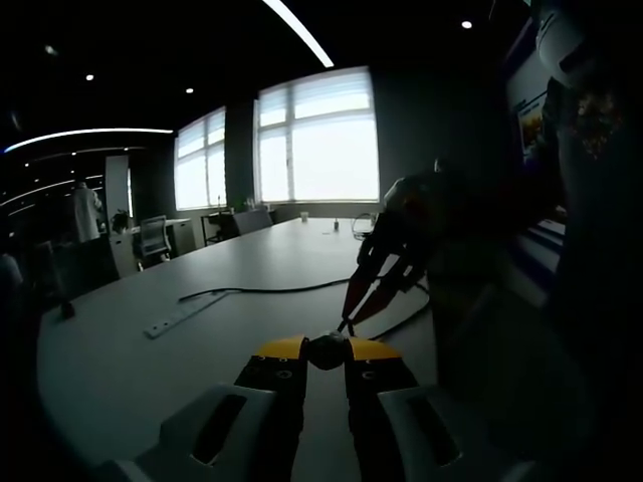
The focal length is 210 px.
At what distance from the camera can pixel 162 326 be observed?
390 mm

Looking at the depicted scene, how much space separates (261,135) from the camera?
114.09 inches

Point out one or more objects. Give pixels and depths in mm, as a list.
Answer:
- rounded gland (329, 348): 111 mm

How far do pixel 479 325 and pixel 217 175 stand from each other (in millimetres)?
4153

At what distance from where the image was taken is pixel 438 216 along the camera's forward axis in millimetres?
190

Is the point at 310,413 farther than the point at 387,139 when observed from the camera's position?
No

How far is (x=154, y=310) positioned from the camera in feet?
1.49

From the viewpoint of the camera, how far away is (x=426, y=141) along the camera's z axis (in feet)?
6.43

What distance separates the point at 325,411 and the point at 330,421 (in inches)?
0.77

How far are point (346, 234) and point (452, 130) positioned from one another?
1.78 metres

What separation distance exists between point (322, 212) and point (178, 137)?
14.313 ft

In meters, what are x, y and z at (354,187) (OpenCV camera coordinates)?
(0.366, -0.683, 2.530)

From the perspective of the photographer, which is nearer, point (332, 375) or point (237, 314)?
point (332, 375)

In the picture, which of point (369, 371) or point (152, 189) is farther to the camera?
point (152, 189)

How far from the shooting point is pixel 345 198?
2.61m

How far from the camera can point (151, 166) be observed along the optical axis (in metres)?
4.09

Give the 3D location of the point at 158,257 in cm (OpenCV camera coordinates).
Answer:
(-266.9, 23.5, 265.4)

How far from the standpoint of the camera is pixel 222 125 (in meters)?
3.20
